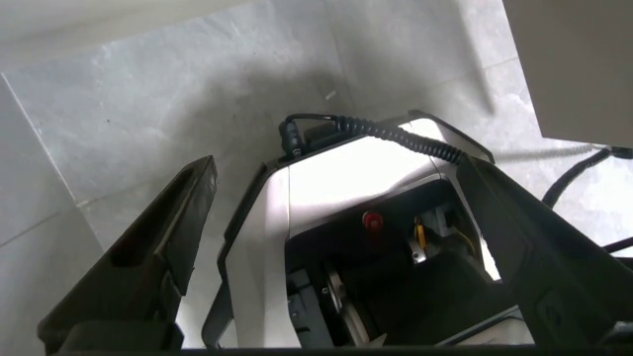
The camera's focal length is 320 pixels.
Input: How far do you reckon the surface at <401, 225> is from the surface at <308, 132>? Measure in inches. Digits only.
Output: 7.8
Input: From where this photo was taken, how far away is the surface at <308, 132>? Measure in inches. Digits only.
Output: 18.1
Input: The surface at <387, 309> and the surface at <438, 57>: distance? Measure in inches. Digits only.
Output: 20.9
Input: what is the distance from camera to the surface at <474, 68> minus the distance to the surface at <387, 309>
Measure in inches. Digits only.
Output: 12.5
Input: Is the distance from the camera to the surface at <561, 79> smaller than the distance from the camera to the surface at <597, 209>? True or false?
Output: true
Input: The surface at <401, 225> or the surface at <438, 57>, which one's closer?
Output: surface at <401, 225>
